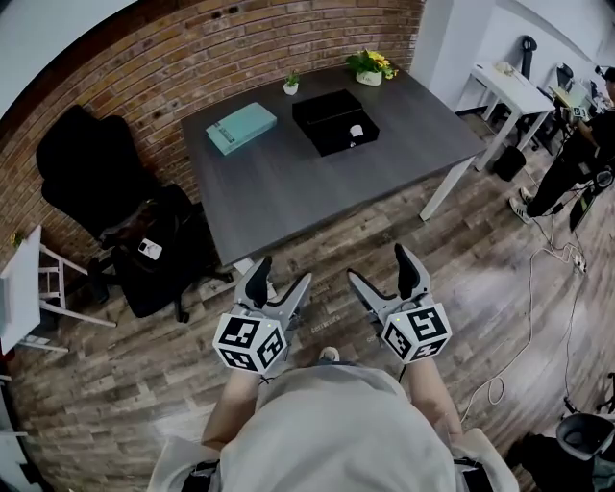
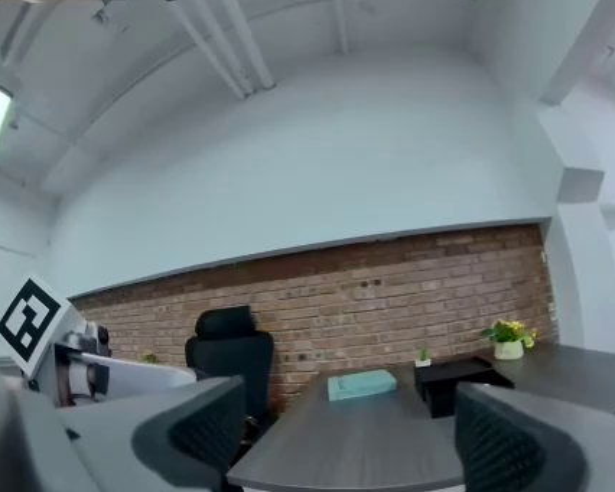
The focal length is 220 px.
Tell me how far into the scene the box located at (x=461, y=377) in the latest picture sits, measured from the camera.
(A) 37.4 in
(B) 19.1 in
(B) 19.1 in
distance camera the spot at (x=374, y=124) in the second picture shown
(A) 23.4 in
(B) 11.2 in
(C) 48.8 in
(C) 48.8 in
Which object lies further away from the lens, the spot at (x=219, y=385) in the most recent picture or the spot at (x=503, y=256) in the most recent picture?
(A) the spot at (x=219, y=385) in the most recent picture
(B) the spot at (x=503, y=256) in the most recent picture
(B) the spot at (x=503, y=256) in the most recent picture
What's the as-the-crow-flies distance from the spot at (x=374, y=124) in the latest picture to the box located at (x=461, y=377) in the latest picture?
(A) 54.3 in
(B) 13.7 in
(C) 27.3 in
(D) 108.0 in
(A) 54.3 in
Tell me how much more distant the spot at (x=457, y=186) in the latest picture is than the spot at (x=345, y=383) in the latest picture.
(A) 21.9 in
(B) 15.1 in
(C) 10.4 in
(C) 10.4 in
